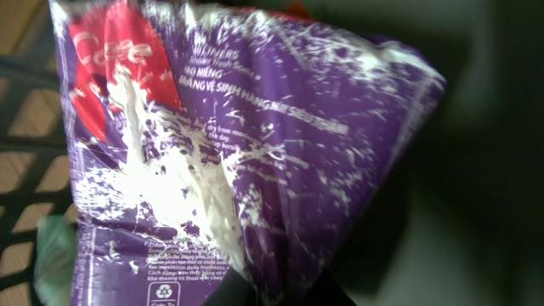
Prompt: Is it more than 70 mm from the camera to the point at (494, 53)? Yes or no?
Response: yes

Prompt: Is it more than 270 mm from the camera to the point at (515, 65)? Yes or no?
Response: no

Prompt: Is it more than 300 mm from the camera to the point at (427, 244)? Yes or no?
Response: no

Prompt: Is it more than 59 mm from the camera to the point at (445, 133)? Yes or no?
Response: yes

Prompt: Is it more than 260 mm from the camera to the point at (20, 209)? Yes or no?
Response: no

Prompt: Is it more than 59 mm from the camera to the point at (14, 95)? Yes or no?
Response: yes

